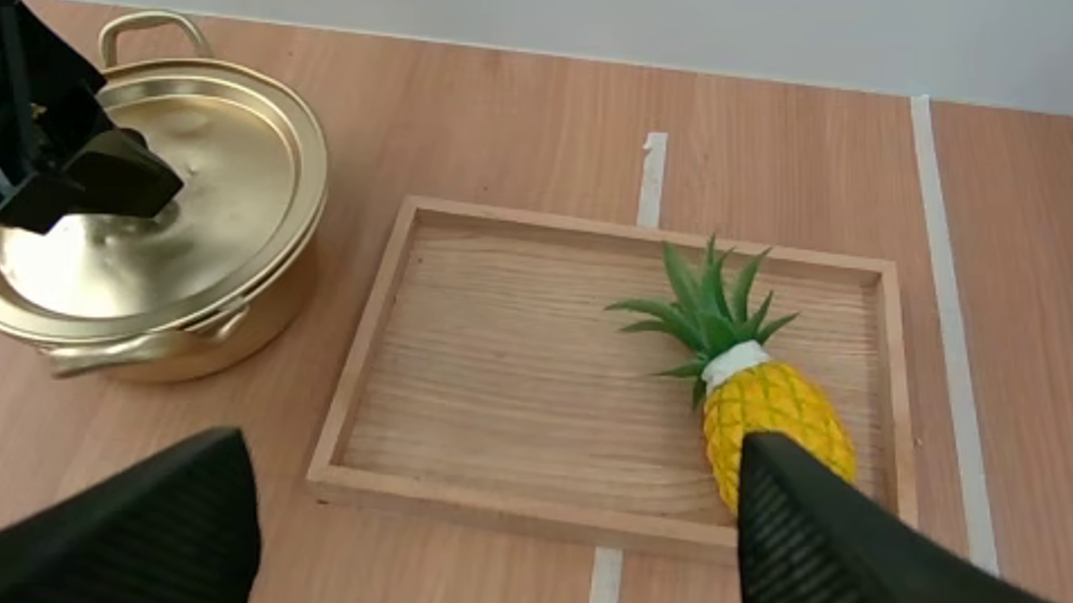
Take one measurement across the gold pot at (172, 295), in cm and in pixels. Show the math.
Real span ≈ 16.3 cm
Edge pixels: (35, 346), (281, 86)
Apparent span = √((281 - 35)² + (346 - 86)²) = 358 px
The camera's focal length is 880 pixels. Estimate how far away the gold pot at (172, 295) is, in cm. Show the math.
Distance = focal length · real span / apparent span = 880 · 16.3 / 358 = 40.1 cm
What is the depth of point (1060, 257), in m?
0.482
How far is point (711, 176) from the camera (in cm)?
50.9
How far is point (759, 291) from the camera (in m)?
0.453
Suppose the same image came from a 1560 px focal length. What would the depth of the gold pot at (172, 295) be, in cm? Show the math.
Distance = focal length · real span / apparent span = 1560 · 16.3 / 358 = 71.0 cm
